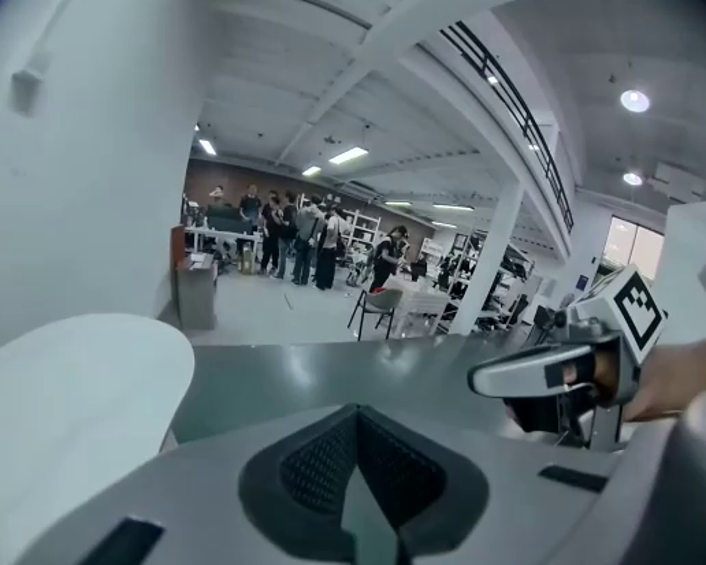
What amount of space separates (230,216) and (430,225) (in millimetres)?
4712

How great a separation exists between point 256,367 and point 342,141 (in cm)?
388.2

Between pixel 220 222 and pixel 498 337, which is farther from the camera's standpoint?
pixel 220 222

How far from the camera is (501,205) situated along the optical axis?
2588mm

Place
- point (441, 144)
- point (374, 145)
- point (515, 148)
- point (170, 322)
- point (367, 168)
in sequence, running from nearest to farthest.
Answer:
point (170, 322) < point (515, 148) < point (441, 144) < point (374, 145) < point (367, 168)

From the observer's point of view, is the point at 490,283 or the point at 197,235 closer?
the point at 490,283

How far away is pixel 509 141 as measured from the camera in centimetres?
202.6

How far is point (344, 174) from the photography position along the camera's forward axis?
5199 millimetres

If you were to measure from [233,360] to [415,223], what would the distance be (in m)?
5.198

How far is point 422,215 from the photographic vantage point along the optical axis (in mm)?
5316

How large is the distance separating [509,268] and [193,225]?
602.8cm

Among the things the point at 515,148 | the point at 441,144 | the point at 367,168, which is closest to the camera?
the point at 515,148

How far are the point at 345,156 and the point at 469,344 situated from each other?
3.674m

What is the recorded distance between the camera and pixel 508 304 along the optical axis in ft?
12.387

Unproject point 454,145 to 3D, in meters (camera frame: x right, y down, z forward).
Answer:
(1.474, -2.045, 2.647)

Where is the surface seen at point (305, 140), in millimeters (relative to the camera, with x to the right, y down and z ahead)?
(-896, -2780, 3643)

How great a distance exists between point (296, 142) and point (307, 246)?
7.145ft

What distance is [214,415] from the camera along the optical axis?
2.706 ft

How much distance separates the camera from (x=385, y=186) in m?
5.300

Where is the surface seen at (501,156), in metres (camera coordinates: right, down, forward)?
(1.776, -1.578, 2.052)

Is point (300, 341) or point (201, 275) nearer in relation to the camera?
point (201, 275)

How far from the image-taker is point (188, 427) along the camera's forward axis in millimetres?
700

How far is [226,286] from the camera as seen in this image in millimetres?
3167
